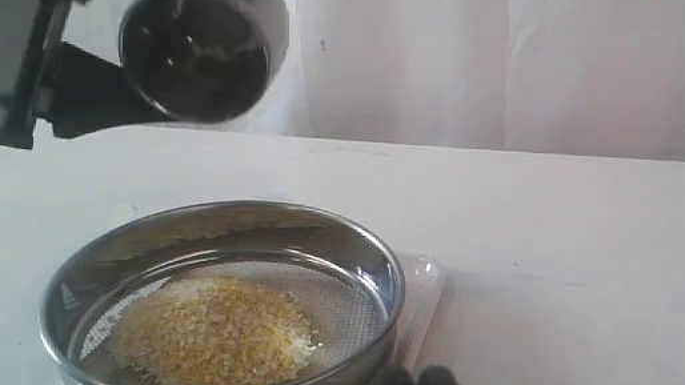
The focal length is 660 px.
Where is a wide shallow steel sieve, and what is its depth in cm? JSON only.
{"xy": [312, 253], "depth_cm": 46.7}
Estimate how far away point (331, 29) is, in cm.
74.8
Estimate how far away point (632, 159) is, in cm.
68.9
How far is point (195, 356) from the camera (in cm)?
37.3
